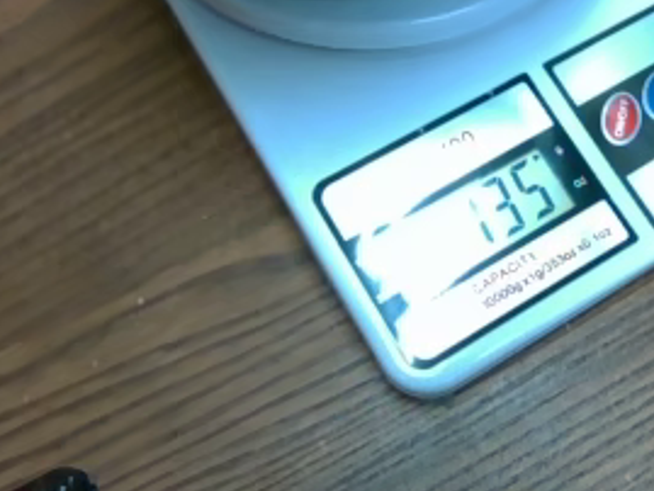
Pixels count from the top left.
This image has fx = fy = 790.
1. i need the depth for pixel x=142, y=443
215 mm.
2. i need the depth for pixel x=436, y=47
217 mm.
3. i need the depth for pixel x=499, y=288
197 mm.
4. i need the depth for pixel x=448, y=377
192 mm.
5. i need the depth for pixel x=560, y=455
195 mm.
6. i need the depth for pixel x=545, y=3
217 mm.
